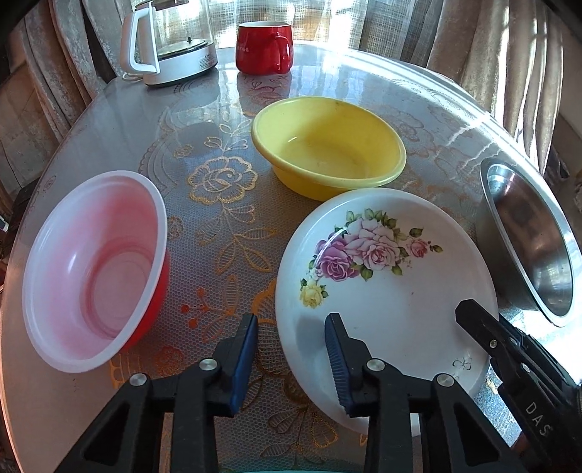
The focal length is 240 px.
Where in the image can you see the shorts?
This photo doesn't show any shorts.
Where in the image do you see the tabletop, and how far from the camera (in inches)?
(145,115), 9.4 inches
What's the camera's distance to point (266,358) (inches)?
4.6 inches
